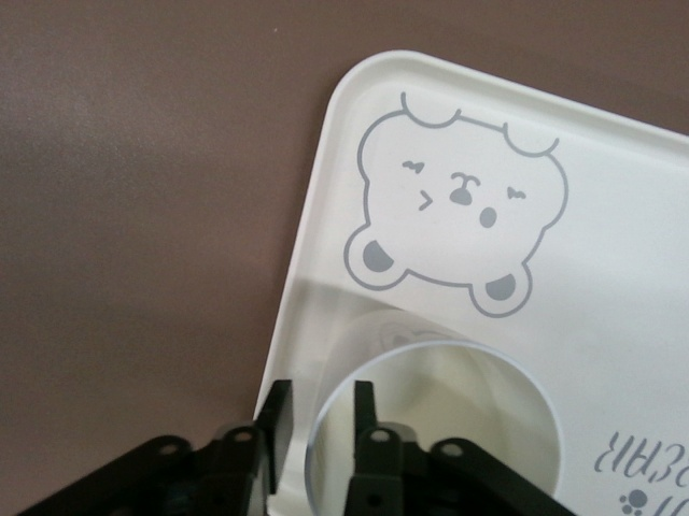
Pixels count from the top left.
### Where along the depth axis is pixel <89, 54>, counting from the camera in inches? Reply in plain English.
Pixel <89, 54> lies at roughly 6.9 in from the camera.

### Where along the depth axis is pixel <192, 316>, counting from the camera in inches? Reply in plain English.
Pixel <192, 316> lies at roughly 7.6 in from the camera.

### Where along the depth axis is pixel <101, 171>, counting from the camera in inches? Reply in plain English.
Pixel <101, 171> lies at roughly 7.1 in from the camera.

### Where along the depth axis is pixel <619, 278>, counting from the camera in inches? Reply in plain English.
Pixel <619, 278> lies at roughly 8.2 in from the camera.

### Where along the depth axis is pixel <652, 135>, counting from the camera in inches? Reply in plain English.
Pixel <652, 135> lies at roughly 7.7 in from the camera.

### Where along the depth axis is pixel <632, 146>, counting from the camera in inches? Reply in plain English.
Pixel <632, 146> lies at roughly 7.8 in from the camera.

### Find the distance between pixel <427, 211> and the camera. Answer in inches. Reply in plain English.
The camera is separated from pixel <427, 211> by 7.6 in.

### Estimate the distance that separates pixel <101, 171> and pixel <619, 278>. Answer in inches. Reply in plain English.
A straight line from pixel <101, 171> to pixel <619, 278> would be 9.9 in long.

